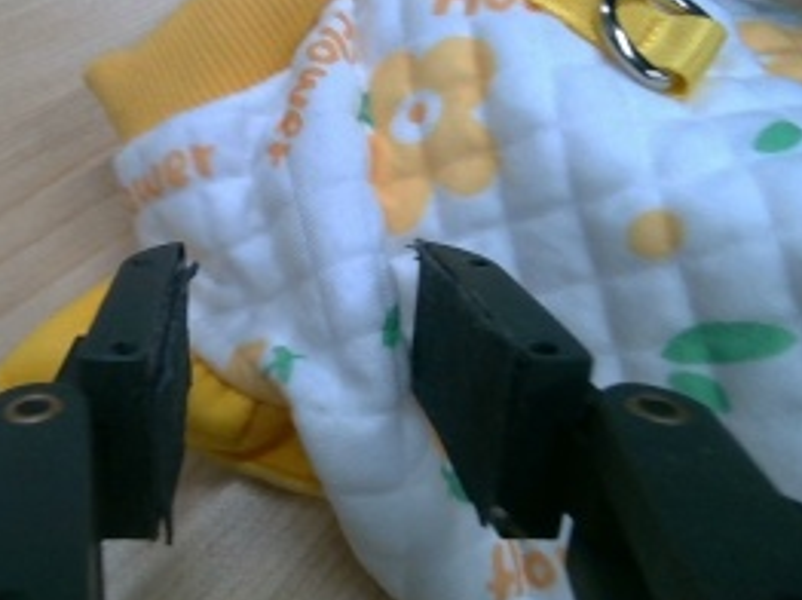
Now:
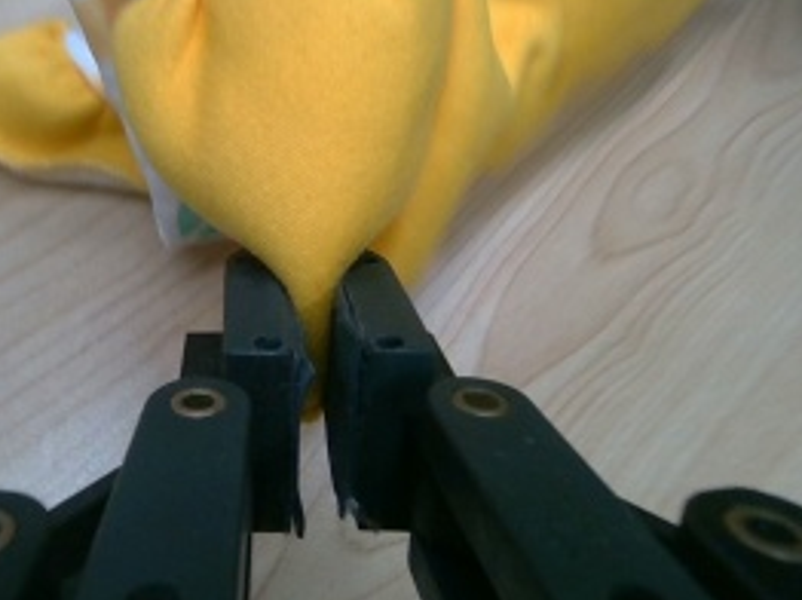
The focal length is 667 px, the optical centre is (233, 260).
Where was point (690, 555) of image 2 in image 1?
on the gripper
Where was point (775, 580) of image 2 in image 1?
on the gripper
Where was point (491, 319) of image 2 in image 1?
hidden
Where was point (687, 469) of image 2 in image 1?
out of view
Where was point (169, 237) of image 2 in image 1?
hidden
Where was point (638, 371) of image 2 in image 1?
hidden
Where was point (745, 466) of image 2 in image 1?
out of view
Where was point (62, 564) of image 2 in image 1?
on the gripper
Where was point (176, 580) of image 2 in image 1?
on the gripper
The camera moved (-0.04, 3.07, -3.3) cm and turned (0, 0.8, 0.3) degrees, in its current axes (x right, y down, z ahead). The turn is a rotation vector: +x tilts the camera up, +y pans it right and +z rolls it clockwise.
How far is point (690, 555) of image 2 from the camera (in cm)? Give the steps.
In image 1: it moves with the camera, so can't triangulate
Estimated depth ≈ 5.7 cm
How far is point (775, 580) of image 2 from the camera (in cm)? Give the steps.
In image 1: it moves with the camera, so can't triangulate
Estimated depth ≈ 5.2 cm
